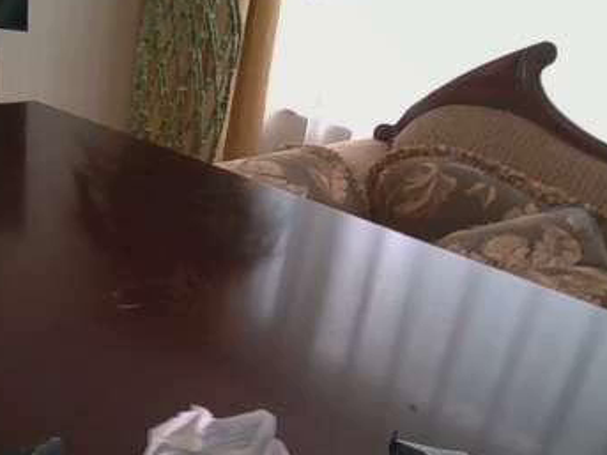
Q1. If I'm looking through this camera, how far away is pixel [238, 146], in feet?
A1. 8.9

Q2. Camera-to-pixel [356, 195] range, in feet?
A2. 5.0

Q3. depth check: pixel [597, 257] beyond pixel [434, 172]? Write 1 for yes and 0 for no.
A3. 0

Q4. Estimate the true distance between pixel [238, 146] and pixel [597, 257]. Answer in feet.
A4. 5.4

